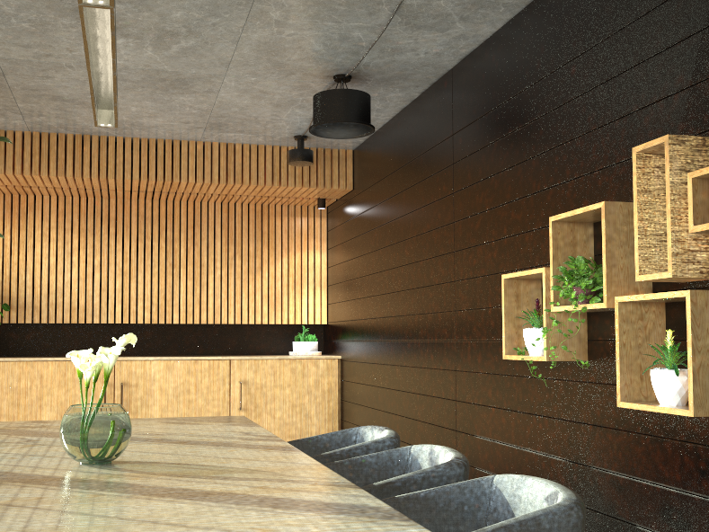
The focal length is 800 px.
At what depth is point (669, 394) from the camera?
332 centimetres

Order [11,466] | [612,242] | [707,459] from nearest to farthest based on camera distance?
1. [11,466]
2. [707,459]
3. [612,242]

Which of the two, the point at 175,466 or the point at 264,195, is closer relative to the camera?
the point at 175,466

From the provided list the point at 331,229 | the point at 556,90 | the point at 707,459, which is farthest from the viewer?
the point at 331,229

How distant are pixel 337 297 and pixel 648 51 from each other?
5691mm

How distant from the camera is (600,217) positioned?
4042mm

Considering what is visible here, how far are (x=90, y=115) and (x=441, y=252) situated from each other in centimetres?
348

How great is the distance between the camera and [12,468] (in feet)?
10.2

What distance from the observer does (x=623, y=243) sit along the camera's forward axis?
3738 mm

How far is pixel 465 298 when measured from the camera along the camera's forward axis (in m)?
5.75

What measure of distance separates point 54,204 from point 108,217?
62cm

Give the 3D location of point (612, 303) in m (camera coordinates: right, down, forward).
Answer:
(1.18, 0.17, 3.69)

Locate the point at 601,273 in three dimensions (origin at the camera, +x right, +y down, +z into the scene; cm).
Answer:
(118, 4, 387)

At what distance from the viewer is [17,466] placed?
3.15 m

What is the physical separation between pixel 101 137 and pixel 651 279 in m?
6.04

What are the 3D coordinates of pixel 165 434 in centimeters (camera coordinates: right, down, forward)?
(-103, 92, 428)

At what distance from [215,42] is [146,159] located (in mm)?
2785

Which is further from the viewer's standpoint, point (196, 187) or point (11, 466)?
point (196, 187)

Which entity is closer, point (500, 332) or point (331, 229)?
point (500, 332)

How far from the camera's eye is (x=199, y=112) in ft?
23.6

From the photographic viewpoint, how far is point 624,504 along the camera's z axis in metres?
3.90

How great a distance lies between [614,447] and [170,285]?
20.2 ft

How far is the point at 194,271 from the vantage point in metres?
9.19
